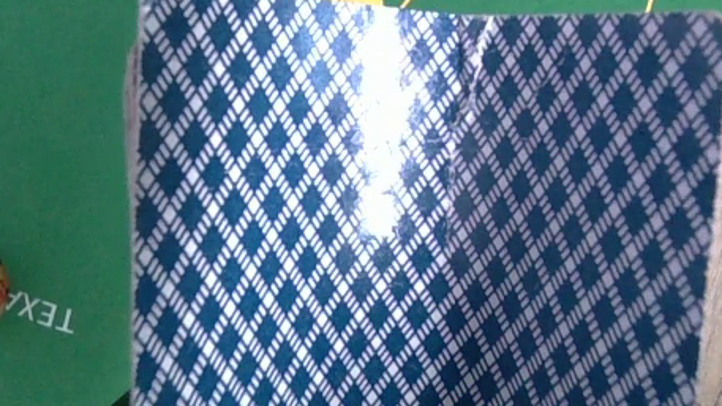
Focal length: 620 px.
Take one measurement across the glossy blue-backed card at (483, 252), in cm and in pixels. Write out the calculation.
Physical size ≈ 4.6 cm
Endpoints: (134, 226), (705, 269)
Size in pixels = √((705 − 134)² + (269 − 226)²) = 573 px
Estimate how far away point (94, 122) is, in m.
0.26
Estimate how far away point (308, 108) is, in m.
0.06
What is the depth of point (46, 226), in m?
0.26
